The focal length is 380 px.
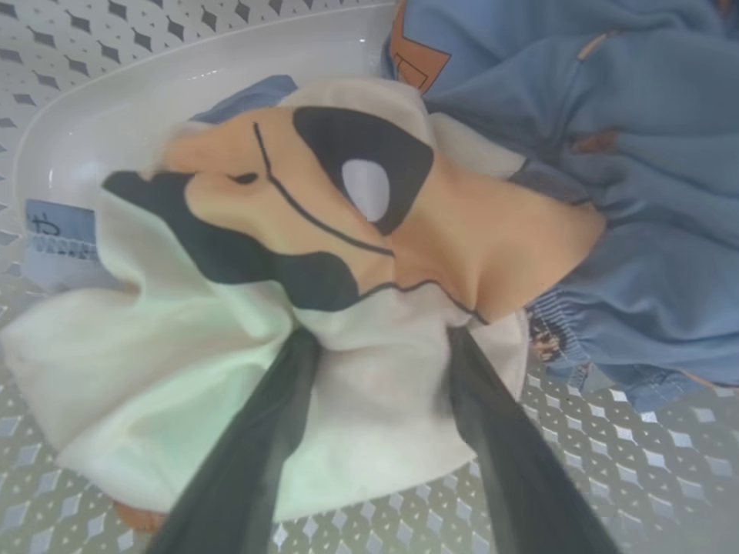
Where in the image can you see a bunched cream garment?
(169, 370)

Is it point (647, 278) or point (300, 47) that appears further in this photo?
point (300, 47)

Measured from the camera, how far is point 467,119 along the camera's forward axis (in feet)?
0.391

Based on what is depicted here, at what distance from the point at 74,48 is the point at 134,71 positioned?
0.072ft

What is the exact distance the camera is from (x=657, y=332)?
88mm

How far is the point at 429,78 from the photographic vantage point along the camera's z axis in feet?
0.421

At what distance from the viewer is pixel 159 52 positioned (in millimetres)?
151

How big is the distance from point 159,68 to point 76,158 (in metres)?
0.051

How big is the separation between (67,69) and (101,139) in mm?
29

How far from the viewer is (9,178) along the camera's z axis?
142 mm

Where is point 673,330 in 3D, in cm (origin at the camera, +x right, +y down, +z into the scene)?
(7.2, 1.3, 8.4)

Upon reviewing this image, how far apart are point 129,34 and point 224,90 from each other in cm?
3.6

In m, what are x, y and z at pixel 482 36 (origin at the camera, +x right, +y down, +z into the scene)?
(0.034, -0.073, 0.115)

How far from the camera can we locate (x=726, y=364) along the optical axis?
85 mm

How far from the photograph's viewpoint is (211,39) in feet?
0.503

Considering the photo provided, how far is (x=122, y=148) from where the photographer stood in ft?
0.542

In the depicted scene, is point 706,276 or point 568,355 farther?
point 568,355

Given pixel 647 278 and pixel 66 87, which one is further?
pixel 66 87
